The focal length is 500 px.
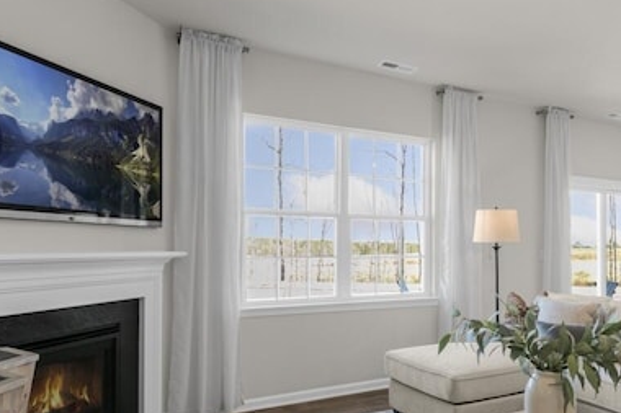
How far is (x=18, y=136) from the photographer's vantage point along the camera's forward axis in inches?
111

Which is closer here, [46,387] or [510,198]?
[46,387]

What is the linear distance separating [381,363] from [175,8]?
319 cm

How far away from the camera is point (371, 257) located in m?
4.49

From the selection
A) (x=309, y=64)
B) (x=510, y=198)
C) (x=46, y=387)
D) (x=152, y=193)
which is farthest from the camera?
(x=510, y=198)

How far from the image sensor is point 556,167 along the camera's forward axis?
5.19 m

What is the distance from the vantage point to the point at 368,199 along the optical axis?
4520mm

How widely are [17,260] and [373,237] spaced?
275 cm

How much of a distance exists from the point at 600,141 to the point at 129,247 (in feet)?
17.4

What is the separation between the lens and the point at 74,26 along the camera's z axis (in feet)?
10.5

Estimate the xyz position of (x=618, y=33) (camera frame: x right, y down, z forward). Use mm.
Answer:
(2217, -1247, 3379)

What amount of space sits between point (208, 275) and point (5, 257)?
1406 millimetres

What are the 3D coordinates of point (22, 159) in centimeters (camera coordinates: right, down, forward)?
(-144, -22, 281)

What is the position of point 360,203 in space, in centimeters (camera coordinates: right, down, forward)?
(47, -2, 448)

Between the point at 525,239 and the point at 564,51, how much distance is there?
212 cm

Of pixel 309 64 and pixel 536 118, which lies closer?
pixel 309 64

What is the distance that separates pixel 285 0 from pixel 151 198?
62.2 inches

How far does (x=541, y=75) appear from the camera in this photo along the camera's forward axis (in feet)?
14.1

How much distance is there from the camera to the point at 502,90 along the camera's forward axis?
478cm

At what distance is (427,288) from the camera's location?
4598mm

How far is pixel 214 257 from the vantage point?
3752 mm

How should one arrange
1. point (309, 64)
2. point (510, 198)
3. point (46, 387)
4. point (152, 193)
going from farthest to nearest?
1. point (510, 198)
2. point (309, 64)
3. point (152, 193)
4. point (46, 387)

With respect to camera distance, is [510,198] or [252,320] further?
[510,198]
